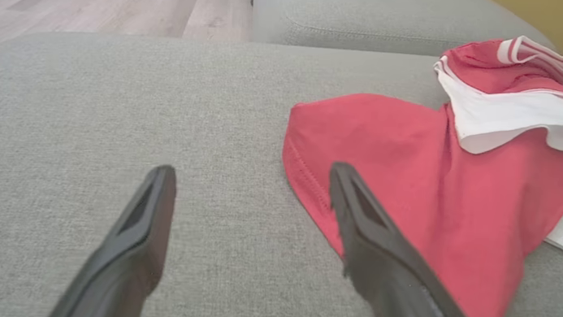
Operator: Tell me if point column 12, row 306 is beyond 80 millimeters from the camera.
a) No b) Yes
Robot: b
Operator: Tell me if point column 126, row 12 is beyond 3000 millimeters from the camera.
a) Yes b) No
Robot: b
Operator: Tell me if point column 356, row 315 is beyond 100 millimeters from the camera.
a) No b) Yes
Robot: b
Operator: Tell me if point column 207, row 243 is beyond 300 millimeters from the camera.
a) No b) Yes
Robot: a
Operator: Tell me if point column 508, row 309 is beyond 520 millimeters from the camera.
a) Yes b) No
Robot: b
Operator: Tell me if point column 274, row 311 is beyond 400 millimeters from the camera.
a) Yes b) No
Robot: b
